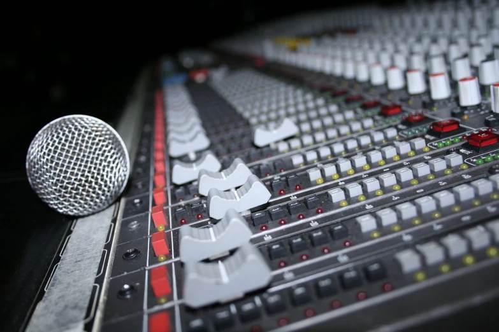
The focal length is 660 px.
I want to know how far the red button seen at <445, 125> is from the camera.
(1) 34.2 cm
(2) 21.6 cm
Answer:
1
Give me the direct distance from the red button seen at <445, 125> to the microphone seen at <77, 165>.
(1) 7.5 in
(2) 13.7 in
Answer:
1
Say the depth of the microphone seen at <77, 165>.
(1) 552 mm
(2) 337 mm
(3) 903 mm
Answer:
2
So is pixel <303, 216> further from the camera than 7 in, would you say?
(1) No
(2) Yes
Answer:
2
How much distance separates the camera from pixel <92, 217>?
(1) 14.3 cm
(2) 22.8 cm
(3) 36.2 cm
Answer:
3
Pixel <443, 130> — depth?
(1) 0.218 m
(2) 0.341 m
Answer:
2
